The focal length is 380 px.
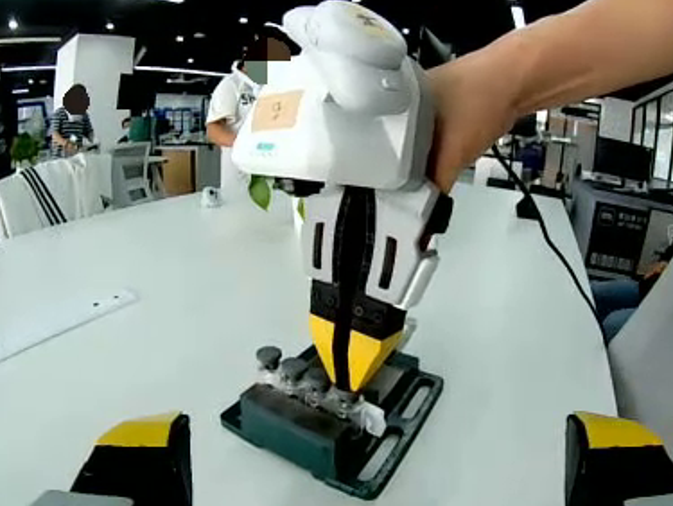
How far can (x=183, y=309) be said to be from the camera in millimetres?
483

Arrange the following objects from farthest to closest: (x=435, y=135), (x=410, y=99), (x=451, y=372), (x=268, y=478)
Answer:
(x=451, y=372)
(x=268, y=478)
(x=435, y=135)
(x=410, y=99)

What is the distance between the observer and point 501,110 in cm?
17.6

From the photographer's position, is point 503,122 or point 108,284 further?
point 108,284

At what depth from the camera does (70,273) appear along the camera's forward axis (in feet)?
1.83

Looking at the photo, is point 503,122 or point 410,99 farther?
point 503,122

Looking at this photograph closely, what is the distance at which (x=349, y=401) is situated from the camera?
234mm

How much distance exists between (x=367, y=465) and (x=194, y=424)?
0.488ft

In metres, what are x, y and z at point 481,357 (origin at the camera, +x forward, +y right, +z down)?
(0.403, 0.169, 0.124)

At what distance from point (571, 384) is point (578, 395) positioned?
21 mm

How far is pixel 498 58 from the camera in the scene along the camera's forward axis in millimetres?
170

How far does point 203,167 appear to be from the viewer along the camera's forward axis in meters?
3.84

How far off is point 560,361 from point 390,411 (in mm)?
251

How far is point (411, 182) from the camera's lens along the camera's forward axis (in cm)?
15.8

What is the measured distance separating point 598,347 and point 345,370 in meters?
0.40

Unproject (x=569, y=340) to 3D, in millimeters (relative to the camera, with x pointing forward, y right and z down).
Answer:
(434, 319, 122)

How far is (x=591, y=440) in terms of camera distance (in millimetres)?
74

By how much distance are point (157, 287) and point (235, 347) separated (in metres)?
0.22

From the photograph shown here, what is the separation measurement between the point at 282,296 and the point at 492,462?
37.7 centimetres

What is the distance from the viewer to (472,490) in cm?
22.3

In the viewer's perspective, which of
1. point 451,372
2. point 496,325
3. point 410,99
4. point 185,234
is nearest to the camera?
point 410,99

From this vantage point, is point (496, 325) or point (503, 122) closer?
point (503, 122)

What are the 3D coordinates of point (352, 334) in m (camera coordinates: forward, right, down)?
(0.208, 0.009, 0.046)
